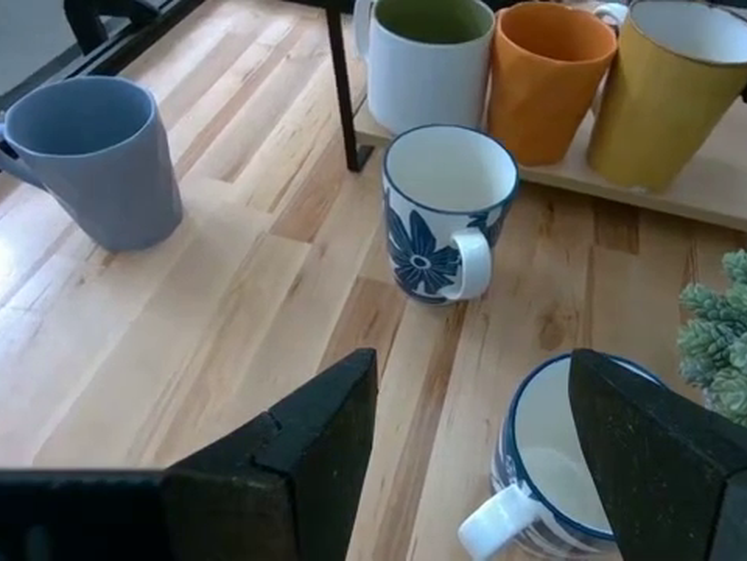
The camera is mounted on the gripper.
Q1. If I tell a helper to swap the blue-grey coffee mug at column 83, row 130 with the yellow mug at column 705, row 36, in which direction would they carry the blue-grey coffee mug at column 83, row 130 across the image, left or right?
A1. Right

Q2. From the camera's view, can you rule out the yellow mug at column 705, row 36 being to the left of the orange mug at column 553, row 41?
A2. Yes

Q3. Ranked by vertical place in the image, with rank 1 nearest the top edge, which of the blue-grey coffee mug at column 83, row 130 or the orange mug at column 553, row 41 has the higher-numbered rank?
A3. The blue-grey coffee mug

Q4. Sorting the yellow mug at column 705, row 36 and the blue-grey coffee mug at column 83, row 130 by pixel row counted from the top, smallest first, which ends up first in the list: the blue-grey coffee mug at column 83, row 130 or the yellow mug at column 705, row 36?
A4. The yellow mug

Q5. To close the gap between the orange mug at column 553, row 41 and the blue-grey coffee mug at column 83, row 130 by moving only the orange mug at column 553, row 41, which way should the arm slide it in the image, left or right?
A5. Left

